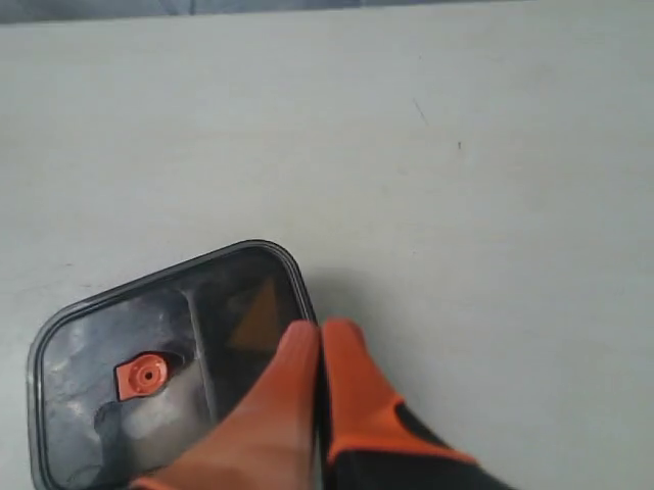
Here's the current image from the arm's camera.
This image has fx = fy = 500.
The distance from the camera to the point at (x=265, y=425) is 2.9 in.
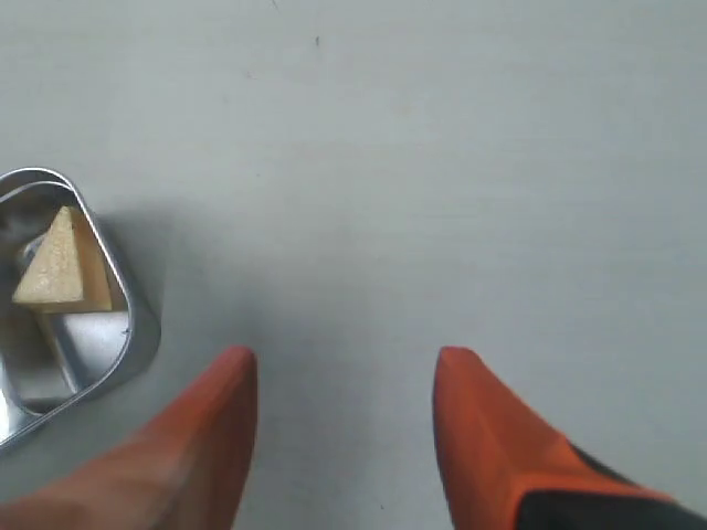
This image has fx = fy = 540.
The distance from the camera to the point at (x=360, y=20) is 16.6 in.
